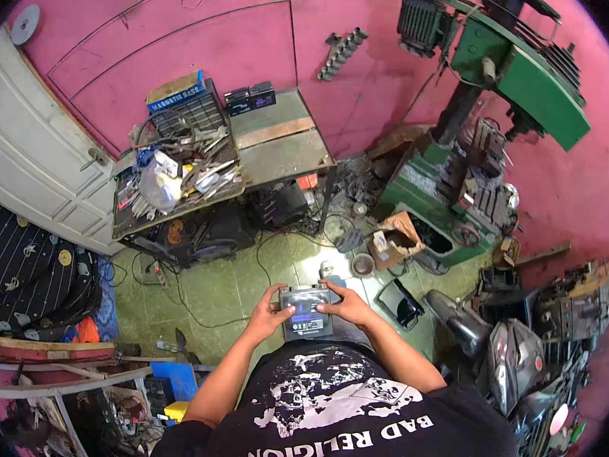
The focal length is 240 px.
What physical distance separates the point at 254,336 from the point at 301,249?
1.112 metres

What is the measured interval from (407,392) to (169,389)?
3.505 ft

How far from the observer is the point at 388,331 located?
1.438 ft

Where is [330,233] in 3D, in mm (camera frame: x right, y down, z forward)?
(169, 31, 1541)

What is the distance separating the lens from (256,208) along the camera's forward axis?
1.600 meters

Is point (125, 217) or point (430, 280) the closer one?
point (125, 217)

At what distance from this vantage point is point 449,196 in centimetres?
105.8

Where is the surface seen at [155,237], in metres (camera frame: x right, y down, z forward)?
(-0.951, 0.054, 1.290)

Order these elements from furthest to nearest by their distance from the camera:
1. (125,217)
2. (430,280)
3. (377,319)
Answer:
1. (430,280)
2. (125,217)
3. (377,319)

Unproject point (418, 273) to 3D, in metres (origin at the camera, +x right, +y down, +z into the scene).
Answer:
(0.780, 0.304, 1.459)

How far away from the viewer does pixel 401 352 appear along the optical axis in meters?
0.406

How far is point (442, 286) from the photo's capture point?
1.470m

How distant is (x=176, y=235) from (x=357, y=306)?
112.7cm

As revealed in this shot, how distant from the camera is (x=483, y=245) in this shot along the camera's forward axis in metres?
0.953

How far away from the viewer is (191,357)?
4.334ft

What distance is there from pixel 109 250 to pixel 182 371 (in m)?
1.245

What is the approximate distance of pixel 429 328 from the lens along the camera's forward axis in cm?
129.6

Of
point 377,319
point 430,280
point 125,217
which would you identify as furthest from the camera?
point 430,280

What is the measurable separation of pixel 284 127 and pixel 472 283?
1665 millimetres

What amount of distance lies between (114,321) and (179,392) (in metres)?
1.161

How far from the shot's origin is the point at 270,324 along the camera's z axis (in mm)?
472

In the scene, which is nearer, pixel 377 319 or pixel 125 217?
pixel 377 319
